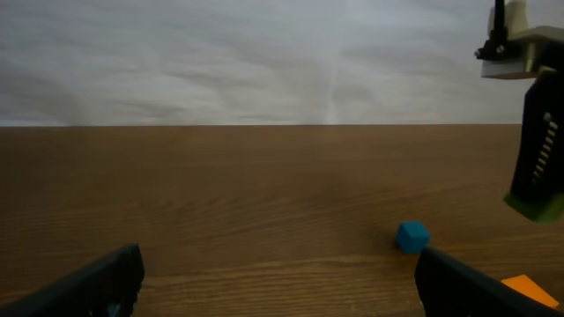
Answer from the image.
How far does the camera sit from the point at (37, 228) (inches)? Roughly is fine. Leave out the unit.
13
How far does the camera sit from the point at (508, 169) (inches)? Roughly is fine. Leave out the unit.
22
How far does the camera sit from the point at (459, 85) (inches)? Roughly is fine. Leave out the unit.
27
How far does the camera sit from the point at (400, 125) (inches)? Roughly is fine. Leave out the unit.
28
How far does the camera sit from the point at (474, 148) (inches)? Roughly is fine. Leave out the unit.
25
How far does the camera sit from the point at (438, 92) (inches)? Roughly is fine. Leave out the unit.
27
